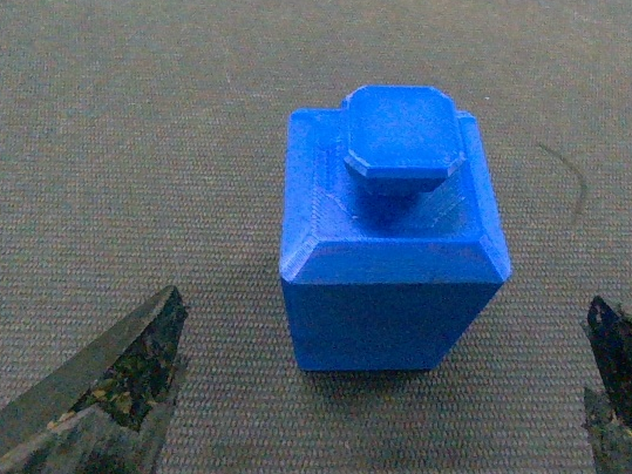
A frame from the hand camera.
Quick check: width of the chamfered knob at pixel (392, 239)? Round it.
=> About 4 centimeters.
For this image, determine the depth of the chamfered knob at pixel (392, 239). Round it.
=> About 9 centimeters.
